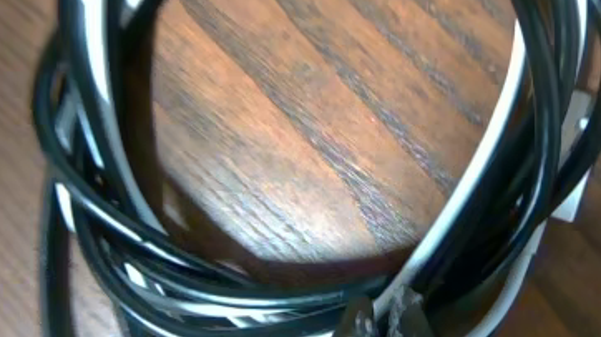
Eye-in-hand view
<question>Tell me how far into the scene the spot at pixel x=190, y=9 sits, measured from the camera.</question>
<answer>13.1 cm</answer>
<question>Is the gap between the camera and the spot at pixel x=47, y=213 smaller than 5.7 cm?</question>
<answer>no</answer>
<question>Which one is less deep in the scene, the spot at pixel x=533, y=312 or the spot at pixel x=214, y=32?</question>
<answer>the spot at pixel x=533, y=312</answer>
